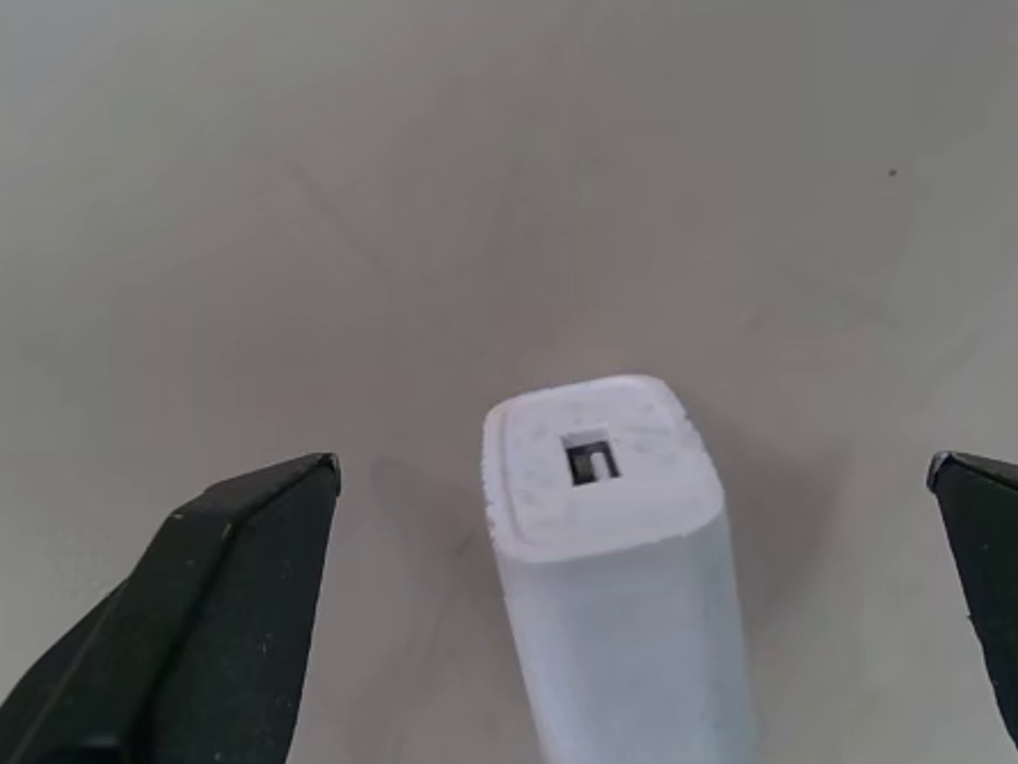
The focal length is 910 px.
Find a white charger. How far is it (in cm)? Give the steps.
Location: (602, 488)
Opposite edges: (520, 658), (738, 614)
Apparent size = √((738 - 520)² + (658 - 614)²) = 222 px
Actual size ≈ 2.3 cm
Distance from the camera = focal length × actual size / apparent size = 910 × 2.3 / 222 = 9.4 cm
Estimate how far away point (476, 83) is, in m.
0.101
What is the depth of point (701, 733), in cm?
9.6
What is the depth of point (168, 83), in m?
0.098
